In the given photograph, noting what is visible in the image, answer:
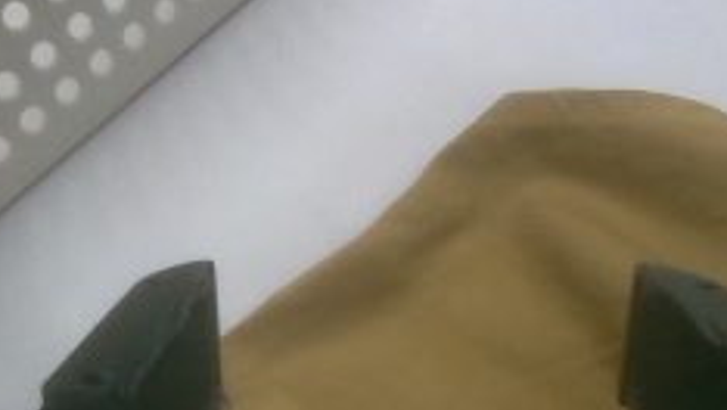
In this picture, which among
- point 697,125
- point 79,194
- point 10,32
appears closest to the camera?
point 697,125

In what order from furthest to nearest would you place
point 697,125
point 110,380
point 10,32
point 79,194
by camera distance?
point 79,194
point 10,32
point 697,125
point 110,380

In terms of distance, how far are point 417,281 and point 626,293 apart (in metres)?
0.06

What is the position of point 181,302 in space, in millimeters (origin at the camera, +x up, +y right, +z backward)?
(-13, -23, -86)

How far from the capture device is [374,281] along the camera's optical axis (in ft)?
0.64

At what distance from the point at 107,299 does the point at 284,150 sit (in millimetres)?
75

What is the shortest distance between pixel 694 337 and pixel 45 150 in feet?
0.70

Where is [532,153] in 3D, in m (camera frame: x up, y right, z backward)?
(0.015, 0.049, -0.197)

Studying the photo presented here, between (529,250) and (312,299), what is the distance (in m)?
0.06

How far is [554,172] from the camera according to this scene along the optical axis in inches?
7.70

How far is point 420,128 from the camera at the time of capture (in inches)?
8.98

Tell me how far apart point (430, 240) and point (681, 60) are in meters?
0.11

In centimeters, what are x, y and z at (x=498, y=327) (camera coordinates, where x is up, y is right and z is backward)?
(-3.4, 3.7, -18.4)

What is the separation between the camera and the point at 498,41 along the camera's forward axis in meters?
0.25

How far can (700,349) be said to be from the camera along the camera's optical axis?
0.08 m

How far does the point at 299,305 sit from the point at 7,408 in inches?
3.54

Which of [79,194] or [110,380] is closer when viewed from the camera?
[110,380]

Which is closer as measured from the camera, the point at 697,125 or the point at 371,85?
the point at 697,125

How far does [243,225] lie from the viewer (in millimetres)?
215

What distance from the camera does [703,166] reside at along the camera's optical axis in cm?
17.6

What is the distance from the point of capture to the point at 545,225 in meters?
0.19

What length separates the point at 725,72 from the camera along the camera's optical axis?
226 mm

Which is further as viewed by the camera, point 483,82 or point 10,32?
point 483,82
